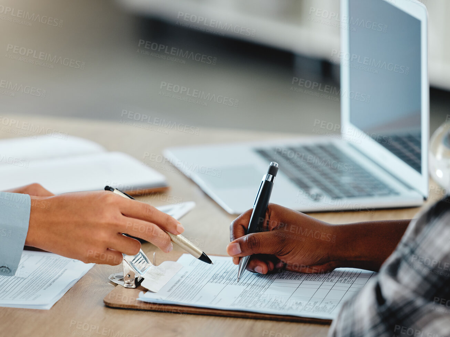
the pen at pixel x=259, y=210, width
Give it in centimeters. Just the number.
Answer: 1.2
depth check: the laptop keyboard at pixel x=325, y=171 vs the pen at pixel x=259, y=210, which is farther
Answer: laptop keyboard
